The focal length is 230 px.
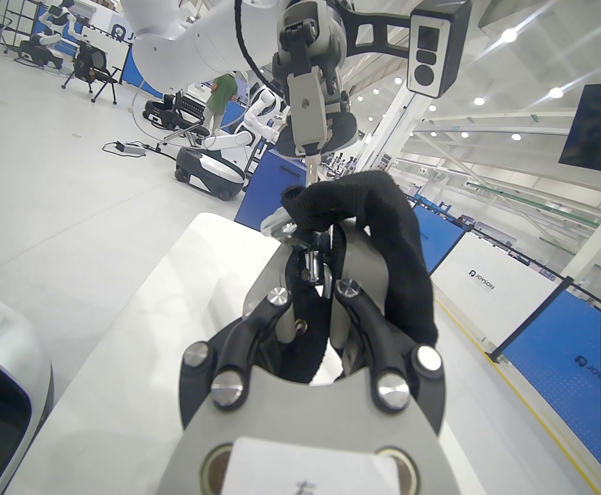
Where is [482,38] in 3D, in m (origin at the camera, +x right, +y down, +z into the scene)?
(3.124, -3.620, 3.686)

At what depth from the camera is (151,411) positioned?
0.224 m

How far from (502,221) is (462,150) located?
88.12 inches

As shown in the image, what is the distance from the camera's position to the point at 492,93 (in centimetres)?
454.1

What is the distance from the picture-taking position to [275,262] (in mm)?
105

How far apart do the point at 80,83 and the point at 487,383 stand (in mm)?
7139

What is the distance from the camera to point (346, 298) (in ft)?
0.276

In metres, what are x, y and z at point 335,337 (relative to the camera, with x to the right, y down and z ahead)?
(0.012, 0.039, 0.091)

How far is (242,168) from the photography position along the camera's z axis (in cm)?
278.2

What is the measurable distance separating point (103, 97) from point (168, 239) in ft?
13.094

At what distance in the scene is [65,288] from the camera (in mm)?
910

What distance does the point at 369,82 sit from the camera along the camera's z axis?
588.3 centimetres

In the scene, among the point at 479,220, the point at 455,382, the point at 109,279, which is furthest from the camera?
the point at 479,220

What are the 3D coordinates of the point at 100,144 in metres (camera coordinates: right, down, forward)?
(-2.170, -1.006, 2.188)

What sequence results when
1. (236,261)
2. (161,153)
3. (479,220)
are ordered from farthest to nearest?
(479,220) > (161,153) > (236,261)

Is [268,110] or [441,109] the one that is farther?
[441,109]

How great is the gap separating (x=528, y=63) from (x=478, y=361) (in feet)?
16.338

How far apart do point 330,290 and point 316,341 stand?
0.079ft

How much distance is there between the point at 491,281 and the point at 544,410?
147.2cm

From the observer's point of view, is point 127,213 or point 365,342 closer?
point 365,342

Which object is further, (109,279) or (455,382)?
(455,382)

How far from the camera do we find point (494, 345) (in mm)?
2560

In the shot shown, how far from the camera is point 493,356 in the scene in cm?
250.6
